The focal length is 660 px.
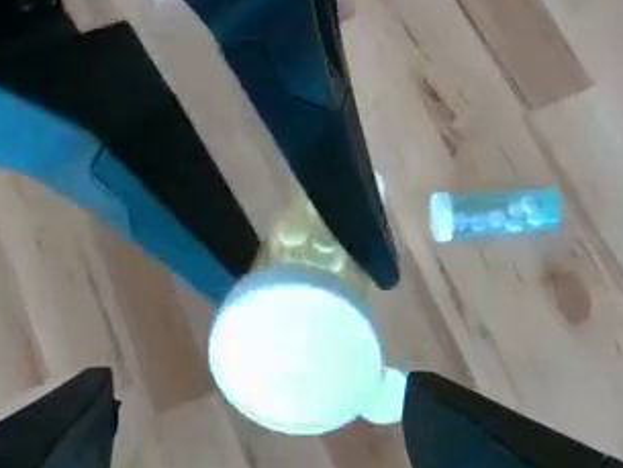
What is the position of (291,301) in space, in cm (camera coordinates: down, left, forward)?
(1.1, 0.4, 11.2)

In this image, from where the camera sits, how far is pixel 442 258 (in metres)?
0.383

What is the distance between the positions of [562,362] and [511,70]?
0.168 metres

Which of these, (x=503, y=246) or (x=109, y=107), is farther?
(x=503, y=246)

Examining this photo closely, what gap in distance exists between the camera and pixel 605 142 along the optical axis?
396 millimetres

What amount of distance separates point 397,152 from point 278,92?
0.277 metres

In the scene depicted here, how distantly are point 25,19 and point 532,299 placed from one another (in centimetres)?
31.1

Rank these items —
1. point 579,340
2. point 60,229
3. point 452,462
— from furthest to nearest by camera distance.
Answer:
1. point 60,229
2. point 579,340
3. point 452,462

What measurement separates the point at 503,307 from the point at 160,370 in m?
0.194

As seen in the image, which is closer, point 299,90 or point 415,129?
point 299,90

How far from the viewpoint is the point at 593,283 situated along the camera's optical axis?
37.6 centimetres

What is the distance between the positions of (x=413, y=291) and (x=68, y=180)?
272mm

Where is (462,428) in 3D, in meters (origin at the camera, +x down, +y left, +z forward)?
(0.026, -0.020, 0.090)

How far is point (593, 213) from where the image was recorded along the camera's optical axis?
1.263ft

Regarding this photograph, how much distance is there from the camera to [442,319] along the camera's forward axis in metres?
0.374

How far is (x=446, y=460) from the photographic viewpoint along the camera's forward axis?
0.094 meters

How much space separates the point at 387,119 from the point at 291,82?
28.4cm

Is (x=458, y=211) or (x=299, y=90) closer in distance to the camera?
(x=299, y=90)

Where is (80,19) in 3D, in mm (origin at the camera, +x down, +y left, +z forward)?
(-142, 153, 432)

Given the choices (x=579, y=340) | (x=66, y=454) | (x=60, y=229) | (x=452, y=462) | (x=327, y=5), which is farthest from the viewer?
(x=60, y=229)

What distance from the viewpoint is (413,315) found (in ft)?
1.231

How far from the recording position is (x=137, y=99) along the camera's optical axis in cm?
15.0

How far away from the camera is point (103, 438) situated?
8.9 cm
